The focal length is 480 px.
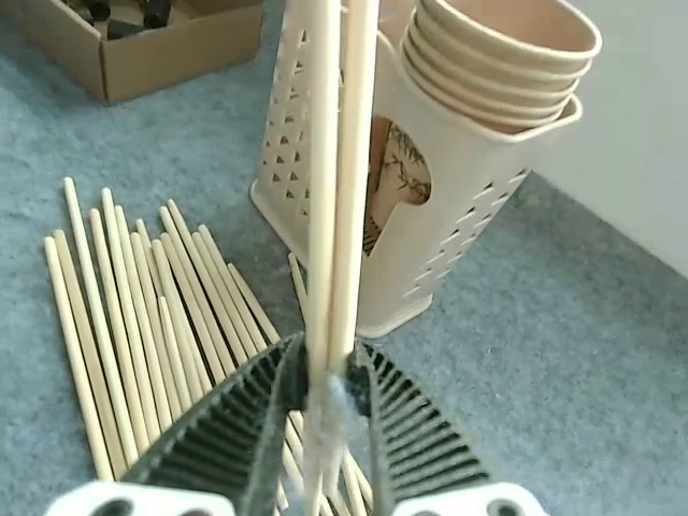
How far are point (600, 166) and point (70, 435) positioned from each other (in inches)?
17.49

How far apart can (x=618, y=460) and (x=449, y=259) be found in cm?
16.8

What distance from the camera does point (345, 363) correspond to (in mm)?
121

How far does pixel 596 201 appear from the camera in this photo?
0.456m

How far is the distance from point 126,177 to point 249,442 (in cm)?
27.6

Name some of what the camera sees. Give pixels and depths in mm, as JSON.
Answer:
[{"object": "box", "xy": [161, 49], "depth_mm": 351}, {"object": "basket", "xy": [450, 232], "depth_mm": 234}, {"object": "cups", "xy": [499, 54], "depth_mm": 167}]

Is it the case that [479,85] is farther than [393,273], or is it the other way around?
[393,273]

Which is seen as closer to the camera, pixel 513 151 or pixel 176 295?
pixel 513 151

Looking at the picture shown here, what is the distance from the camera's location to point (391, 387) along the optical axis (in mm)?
105

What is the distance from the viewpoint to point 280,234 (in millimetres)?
324

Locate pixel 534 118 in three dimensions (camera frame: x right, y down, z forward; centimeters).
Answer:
(6.9, -5.4, 18.7)

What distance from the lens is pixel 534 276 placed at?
38.1 cm

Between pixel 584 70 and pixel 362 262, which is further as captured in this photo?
pixel 362 262

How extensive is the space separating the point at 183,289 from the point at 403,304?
0.423 feet

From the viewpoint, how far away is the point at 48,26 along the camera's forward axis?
338 millimetres

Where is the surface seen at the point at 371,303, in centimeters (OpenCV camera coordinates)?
(0.9, 2.6, 28.1)

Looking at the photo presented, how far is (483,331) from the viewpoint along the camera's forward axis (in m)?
0.331

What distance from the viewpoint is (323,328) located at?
11.7 cm
